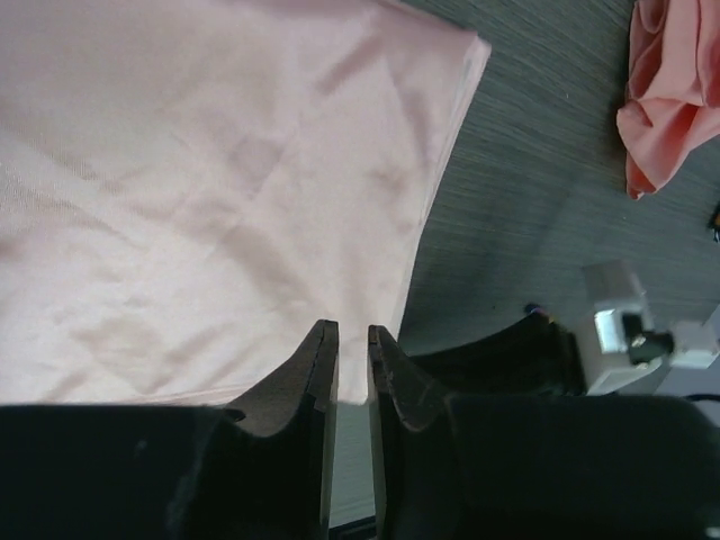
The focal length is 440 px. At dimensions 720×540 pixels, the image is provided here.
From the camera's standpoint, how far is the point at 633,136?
331 mm

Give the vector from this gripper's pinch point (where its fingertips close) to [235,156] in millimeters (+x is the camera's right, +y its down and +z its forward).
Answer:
(-58, -75, 65)

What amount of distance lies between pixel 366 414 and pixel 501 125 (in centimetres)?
25.2

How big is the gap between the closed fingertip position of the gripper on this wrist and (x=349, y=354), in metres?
0.181

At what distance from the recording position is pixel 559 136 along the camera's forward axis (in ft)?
1.067

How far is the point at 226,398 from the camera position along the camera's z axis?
28.5 centimetres

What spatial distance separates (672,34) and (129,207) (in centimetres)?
34.2

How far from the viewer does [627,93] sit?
330mm

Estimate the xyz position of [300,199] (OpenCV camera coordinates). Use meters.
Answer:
(-0.033, -0.040, 0.243)

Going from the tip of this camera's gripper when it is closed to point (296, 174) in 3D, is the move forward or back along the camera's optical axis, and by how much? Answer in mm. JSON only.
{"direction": "forward", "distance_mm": 85}

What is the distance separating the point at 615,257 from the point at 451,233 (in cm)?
24.4

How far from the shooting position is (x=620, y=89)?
332mm

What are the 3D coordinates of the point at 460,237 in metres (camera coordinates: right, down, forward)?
(0.074, -0.026, 0.327)

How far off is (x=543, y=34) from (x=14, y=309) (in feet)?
1.077

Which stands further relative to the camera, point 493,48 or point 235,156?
point 493,48

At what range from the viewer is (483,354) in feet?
0.973

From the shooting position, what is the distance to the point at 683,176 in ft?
1.459

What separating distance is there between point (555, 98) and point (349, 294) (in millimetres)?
197

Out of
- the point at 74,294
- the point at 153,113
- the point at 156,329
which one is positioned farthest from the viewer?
the point at 156,329

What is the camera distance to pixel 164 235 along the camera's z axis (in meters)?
0.219

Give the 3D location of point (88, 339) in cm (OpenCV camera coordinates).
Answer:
(-14.1, 3.5, 22.7)

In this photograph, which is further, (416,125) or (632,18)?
(632,18)

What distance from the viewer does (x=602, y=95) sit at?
326 mm

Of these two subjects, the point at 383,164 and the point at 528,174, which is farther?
the point at 528,174

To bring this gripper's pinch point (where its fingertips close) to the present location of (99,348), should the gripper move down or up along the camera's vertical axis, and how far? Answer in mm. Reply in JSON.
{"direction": "down", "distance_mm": 22}

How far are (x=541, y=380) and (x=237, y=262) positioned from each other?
0.188m

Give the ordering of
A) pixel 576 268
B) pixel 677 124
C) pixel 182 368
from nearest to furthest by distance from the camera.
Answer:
pixel 182 368, pixel 677 124, pixel 576 268
